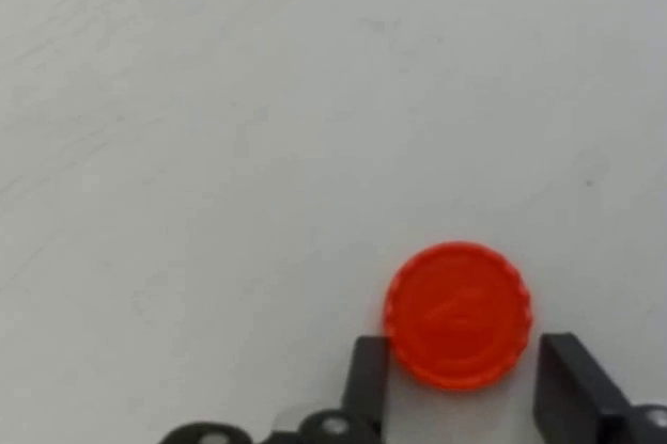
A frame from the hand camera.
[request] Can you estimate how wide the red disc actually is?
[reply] about 31 mm
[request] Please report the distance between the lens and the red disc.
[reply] about 166 mm
